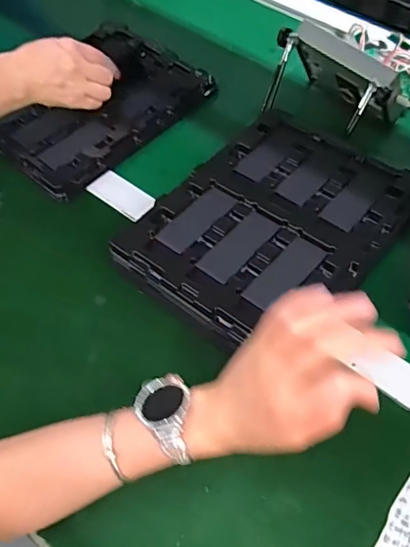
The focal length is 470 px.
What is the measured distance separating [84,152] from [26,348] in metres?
0.262

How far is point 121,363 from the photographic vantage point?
486 mm

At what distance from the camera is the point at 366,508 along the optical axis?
0.362m

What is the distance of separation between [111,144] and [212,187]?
0.571 feet

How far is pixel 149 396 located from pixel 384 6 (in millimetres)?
684

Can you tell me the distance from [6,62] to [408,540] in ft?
2.174

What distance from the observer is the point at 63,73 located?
23.91 inches

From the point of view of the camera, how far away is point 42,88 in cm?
60.8

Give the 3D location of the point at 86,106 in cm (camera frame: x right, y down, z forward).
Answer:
(-14.5, -20.2, 63.7)

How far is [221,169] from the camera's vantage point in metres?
0.544

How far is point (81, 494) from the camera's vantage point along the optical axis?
338mm

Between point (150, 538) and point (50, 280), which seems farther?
point (50, 280)

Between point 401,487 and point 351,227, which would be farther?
point 351,227

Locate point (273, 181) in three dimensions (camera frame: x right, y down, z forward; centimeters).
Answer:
(7.7, -9.6, 52.9)

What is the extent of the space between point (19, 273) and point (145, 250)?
0.542 feet

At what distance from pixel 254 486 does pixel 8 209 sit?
0.439 metres

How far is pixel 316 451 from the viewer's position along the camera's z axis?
1.275ft

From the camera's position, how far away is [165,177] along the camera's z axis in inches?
24.79

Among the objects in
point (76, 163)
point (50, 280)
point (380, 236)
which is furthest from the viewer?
point (76, 163)

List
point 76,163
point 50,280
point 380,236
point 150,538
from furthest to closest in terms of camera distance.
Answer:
point 76,163 → point 50,280 → point 380,236 → point 150,538

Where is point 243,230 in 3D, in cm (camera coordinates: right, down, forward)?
(4.1, -4.0, 49.0)

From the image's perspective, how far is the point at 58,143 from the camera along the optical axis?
63.4 centimetres

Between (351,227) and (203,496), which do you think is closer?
(203,496)
